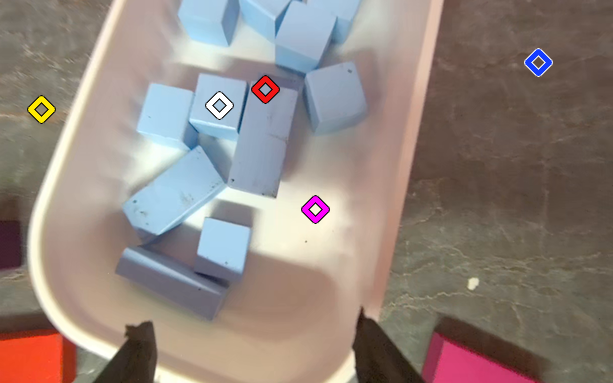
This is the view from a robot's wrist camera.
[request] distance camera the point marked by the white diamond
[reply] 19.1 cm, roughly.
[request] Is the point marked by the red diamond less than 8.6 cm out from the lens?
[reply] no
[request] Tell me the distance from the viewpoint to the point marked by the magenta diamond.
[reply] The point marked by the magenta diamond sits about 22.1 cm away.
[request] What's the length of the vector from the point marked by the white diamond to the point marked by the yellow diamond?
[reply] I get 14.1 cm.
